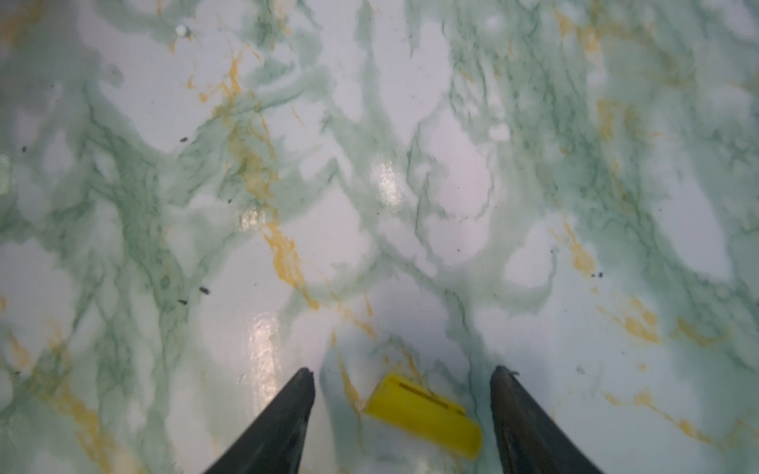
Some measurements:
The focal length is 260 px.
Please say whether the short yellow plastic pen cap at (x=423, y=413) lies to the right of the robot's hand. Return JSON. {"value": true}
